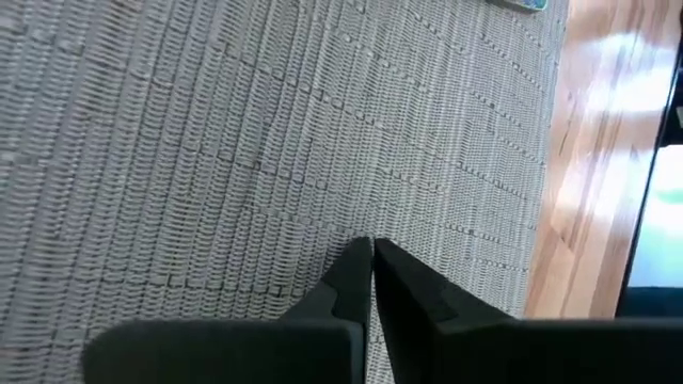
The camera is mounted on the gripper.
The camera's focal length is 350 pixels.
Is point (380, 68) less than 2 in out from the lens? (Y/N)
N

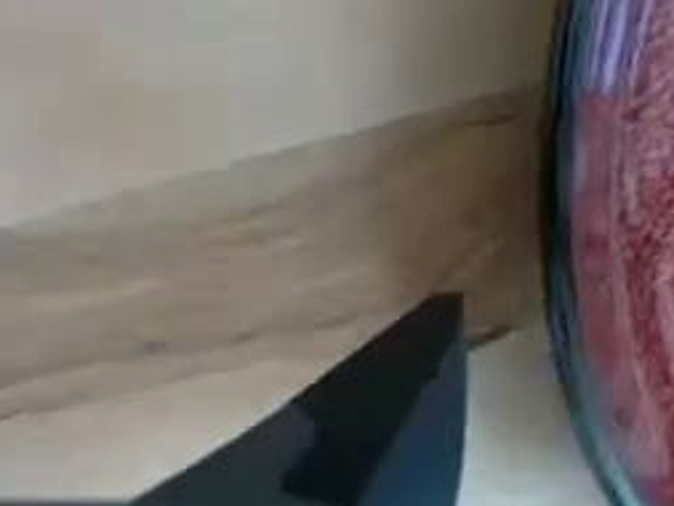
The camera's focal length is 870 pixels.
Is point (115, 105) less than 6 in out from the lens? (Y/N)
Y

